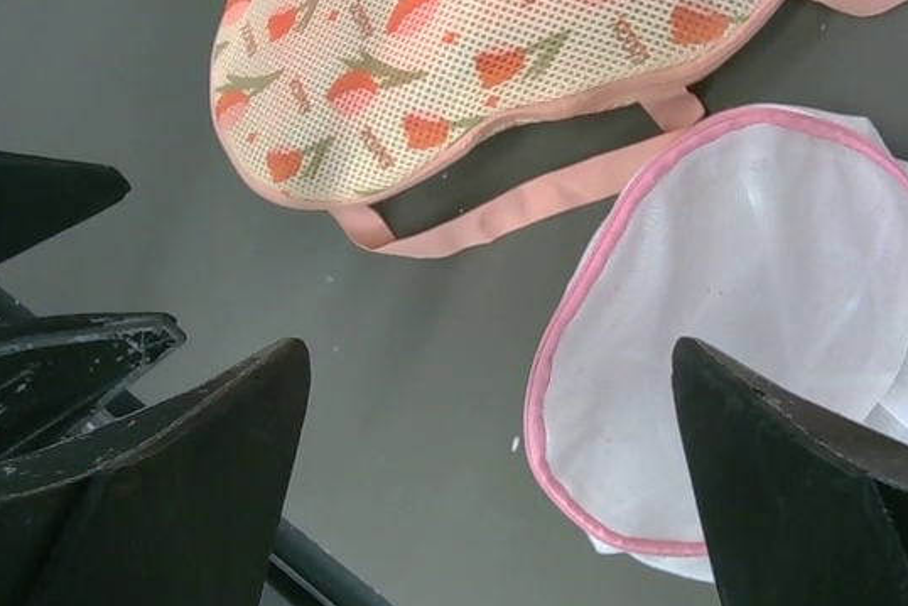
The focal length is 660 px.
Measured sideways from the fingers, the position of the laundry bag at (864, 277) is 13 cm right.
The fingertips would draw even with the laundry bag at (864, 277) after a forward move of 6 cm.
